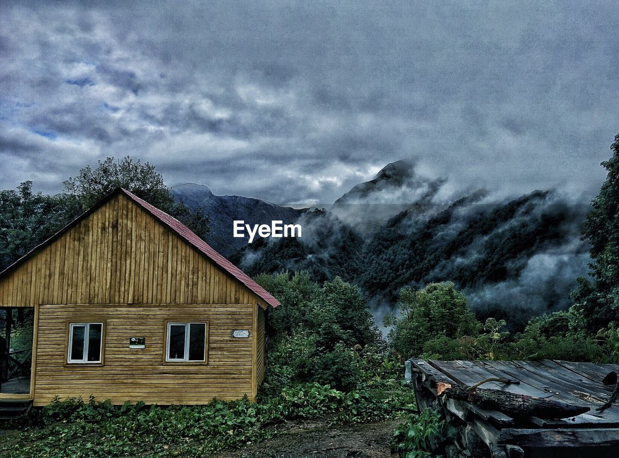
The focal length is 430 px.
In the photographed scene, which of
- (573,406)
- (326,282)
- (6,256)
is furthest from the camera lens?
(6,256)

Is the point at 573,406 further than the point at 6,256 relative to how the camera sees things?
No

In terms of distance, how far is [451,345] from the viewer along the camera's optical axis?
546 inches

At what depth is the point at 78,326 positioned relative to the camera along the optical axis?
1337 cm

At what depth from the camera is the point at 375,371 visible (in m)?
17.3

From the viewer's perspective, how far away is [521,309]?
5516 centimetres

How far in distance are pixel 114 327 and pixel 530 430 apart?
12.6m

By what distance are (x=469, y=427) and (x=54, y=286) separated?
13.1 m

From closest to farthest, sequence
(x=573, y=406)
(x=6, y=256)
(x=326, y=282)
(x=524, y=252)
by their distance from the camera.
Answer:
(x=573, y=406), (x=326, y=282), (x=6, y=256), (x=524, y=252)

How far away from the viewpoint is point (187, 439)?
10609 millimetres

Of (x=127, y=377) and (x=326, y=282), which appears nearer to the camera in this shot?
(x=127, y=377)

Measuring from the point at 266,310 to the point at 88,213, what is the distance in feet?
25.9

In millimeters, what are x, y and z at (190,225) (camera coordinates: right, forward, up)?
(-10310, 37094, 335)

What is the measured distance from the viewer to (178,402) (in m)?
12.9

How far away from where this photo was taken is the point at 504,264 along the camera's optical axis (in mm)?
67438

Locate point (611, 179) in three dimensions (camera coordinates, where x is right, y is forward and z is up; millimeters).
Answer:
(15404, 21875, 2541)

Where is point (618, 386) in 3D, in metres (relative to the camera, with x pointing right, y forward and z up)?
(2.87, 3.98, -1.46)

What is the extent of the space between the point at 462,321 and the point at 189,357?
40.2ft

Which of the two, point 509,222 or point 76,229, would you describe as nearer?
point 76,229

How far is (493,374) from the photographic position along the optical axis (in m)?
5.38

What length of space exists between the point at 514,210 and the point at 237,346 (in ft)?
253

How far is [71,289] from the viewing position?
1342 cm

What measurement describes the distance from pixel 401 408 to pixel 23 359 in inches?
601
